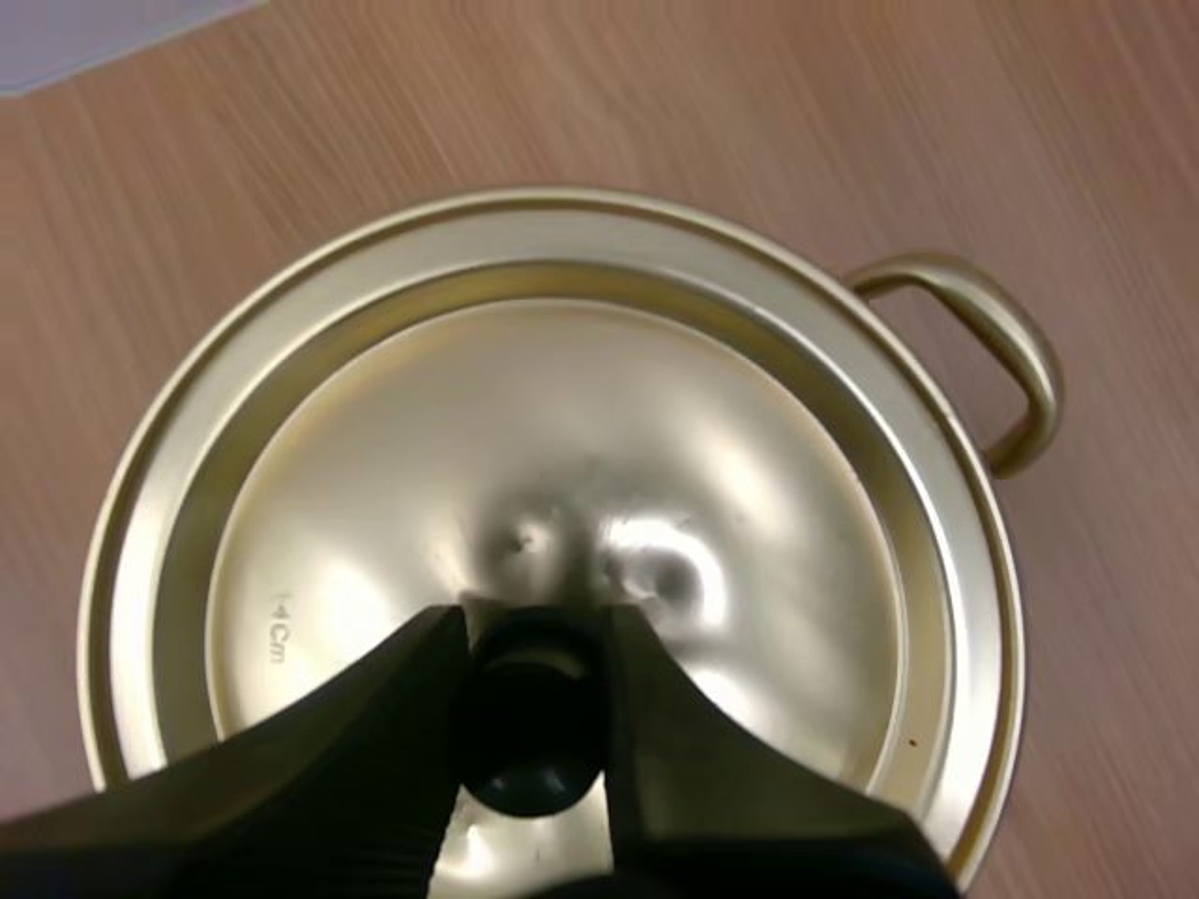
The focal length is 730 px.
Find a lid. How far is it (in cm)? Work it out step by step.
Pixel: (514, 397)
Opposite edges: (125, 461), (1010, 561)
Size in pixels = sqrt((1010 - 125)^2 + (561 - 461)^2) = 891 px
Actual size ≈ 16.3 cm
Distance from the camera = focal length * actual size / size in pixels = 730 * 16.3 / 891 = 13.4 cm
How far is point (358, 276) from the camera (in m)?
0.135
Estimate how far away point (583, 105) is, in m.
0.222
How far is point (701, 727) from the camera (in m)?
0.079
